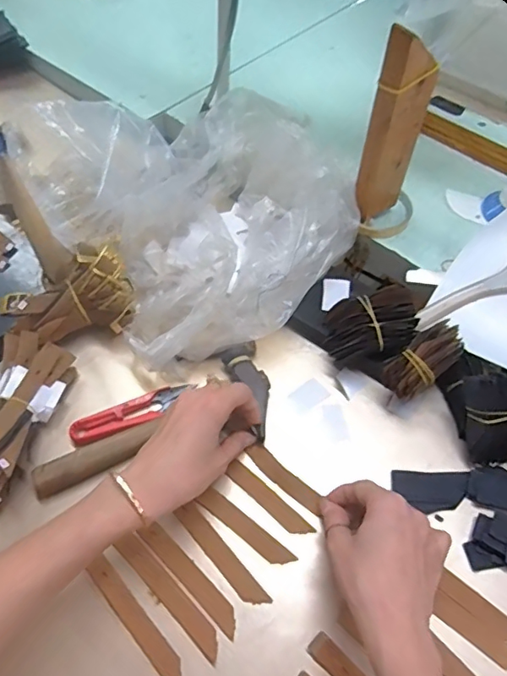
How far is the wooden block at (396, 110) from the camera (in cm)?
50.6
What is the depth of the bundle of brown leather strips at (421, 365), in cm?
46.5
